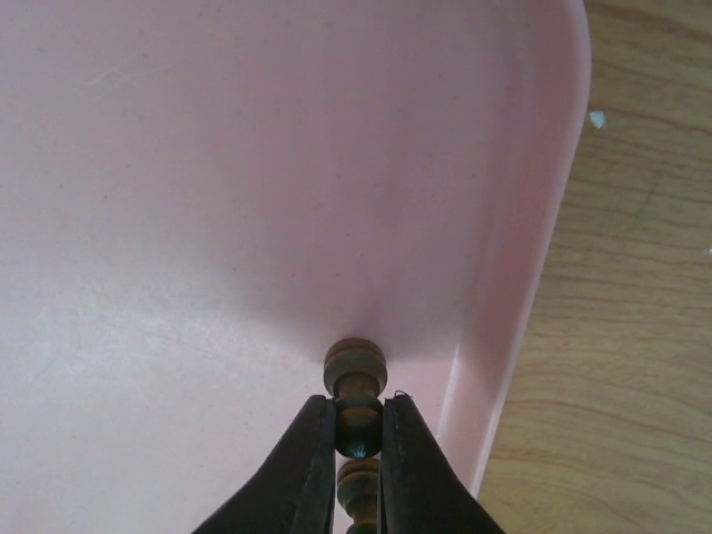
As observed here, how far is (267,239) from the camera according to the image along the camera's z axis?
0.096m

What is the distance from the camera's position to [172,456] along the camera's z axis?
118 millimetres

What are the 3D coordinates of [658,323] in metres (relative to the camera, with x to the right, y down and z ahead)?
(0.079, 0.015, 0.113)

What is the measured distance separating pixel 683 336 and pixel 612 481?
0.053m

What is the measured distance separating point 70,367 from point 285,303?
0.183 feet

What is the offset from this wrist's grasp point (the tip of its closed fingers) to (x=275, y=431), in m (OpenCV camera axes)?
(-0.023, 0.010, 0.021)

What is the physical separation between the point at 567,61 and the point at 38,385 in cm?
14.0

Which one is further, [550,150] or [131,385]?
[131,385]

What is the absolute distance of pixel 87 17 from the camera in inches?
3.06

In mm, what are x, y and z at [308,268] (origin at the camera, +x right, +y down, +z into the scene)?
(-11, 1, 99)

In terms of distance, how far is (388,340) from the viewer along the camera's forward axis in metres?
0.107

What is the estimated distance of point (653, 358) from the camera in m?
0.117

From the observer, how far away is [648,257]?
10.6 centimetres

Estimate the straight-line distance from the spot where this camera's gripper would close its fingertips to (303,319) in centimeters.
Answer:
2.7

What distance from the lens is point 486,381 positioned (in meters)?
0.106

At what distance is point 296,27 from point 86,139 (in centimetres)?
4.7

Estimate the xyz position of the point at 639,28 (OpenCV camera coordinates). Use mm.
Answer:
(56, -47, 86)

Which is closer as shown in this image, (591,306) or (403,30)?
(403,30)

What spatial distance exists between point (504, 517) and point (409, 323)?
83 mm

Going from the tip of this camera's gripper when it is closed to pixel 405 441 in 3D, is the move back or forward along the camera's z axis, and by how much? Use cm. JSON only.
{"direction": "back", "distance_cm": 2.6}

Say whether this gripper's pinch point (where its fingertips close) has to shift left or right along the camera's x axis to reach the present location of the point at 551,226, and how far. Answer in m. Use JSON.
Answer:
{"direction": "right", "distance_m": 0.038}

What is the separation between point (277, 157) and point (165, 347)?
5.4cm

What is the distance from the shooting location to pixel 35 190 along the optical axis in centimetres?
8.9

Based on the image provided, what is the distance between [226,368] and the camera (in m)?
0.108

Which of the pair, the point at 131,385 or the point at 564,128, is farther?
the point at 131,385
